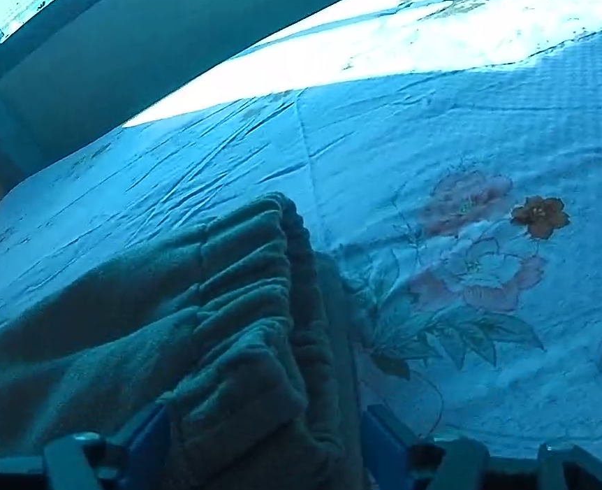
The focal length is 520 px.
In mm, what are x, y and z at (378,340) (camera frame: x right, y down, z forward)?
(35, 42, 227)

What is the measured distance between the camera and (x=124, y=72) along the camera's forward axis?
1.616 m

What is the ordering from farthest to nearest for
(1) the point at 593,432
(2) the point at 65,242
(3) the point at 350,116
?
1. (2) the point at 65,242
2. (3) the point at 350,116
3. (1) the point at 593,432

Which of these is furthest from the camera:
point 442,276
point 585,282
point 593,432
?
point 442,276

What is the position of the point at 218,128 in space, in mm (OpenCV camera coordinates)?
(-104, -152, 657)

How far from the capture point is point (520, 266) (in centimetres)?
21.8

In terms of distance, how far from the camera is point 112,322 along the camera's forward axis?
9.07 inches

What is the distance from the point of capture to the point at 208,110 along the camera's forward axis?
30.80 inches

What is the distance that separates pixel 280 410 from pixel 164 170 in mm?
532

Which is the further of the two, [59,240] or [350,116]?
[59,240]

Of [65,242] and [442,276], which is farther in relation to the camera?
[65,242]

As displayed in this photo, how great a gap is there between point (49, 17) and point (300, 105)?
1.463 m

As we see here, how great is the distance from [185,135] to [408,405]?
608 mm

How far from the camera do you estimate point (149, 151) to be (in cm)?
75.8

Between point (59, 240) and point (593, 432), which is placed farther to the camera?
point (59, 240)

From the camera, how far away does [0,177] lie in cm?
159.5

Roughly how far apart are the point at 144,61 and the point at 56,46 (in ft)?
1.079

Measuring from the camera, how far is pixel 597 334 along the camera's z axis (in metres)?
0.171

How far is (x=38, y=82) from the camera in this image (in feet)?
5.254

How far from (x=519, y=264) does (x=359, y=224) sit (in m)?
0.110

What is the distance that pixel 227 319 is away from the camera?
170 millimetres

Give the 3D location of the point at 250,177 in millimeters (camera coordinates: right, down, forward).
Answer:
(-46, -62, 470)

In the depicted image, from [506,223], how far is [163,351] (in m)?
0.173
